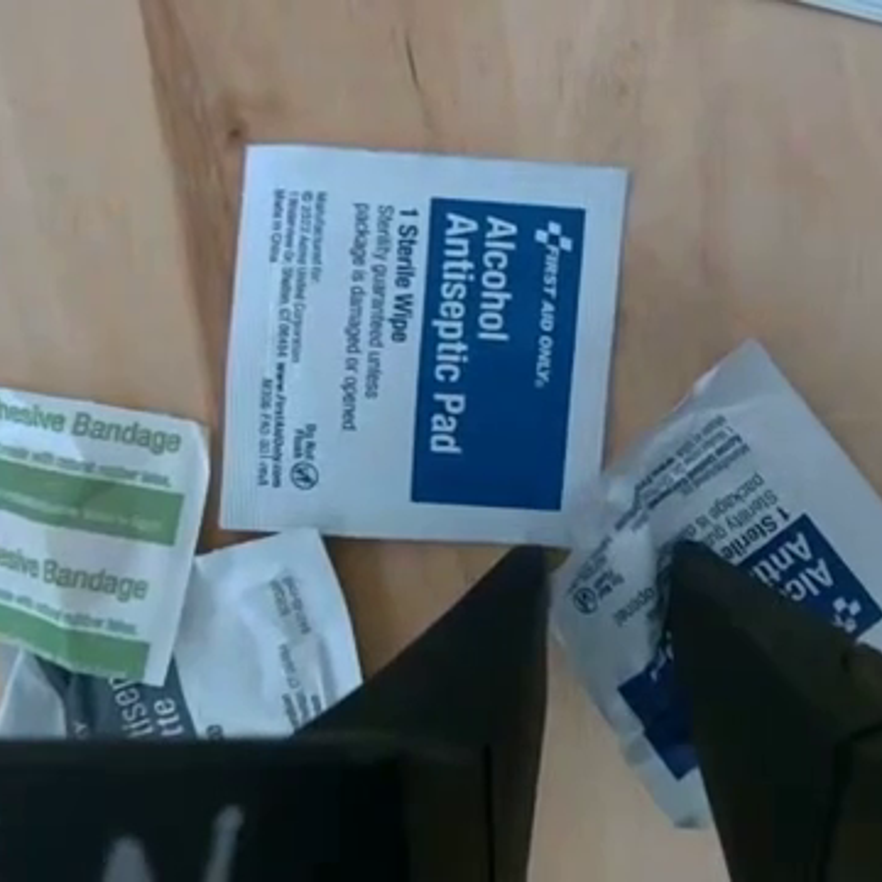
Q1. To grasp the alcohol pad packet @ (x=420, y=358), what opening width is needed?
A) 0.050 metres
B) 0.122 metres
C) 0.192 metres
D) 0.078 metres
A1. A)

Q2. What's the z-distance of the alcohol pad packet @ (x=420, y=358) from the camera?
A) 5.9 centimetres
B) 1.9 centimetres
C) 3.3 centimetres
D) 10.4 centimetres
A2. D)

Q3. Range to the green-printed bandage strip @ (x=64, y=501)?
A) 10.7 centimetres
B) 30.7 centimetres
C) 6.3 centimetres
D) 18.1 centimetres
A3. A)

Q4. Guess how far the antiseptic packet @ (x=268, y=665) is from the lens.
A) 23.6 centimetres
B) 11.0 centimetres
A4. B)

